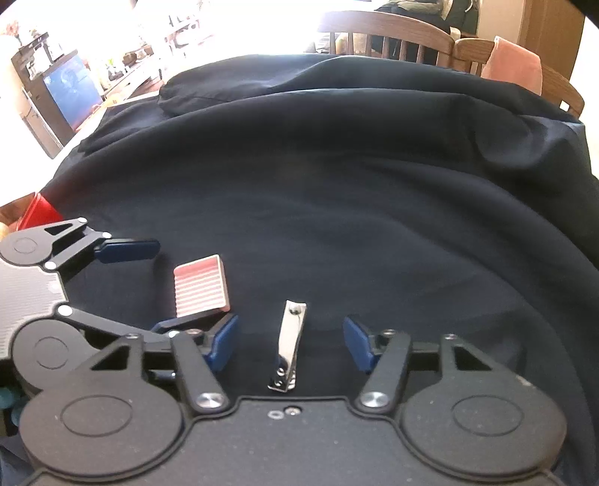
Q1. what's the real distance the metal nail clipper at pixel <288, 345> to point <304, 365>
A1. 16 millimetres

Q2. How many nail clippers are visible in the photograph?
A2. There is one nail clipper visible.

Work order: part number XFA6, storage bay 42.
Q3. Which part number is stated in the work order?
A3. The part number stated in the work order is XFA6.

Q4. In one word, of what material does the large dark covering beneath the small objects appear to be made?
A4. Fabric

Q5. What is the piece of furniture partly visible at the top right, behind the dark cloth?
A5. A wooden chair

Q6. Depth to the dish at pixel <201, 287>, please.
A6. 189 millimetres

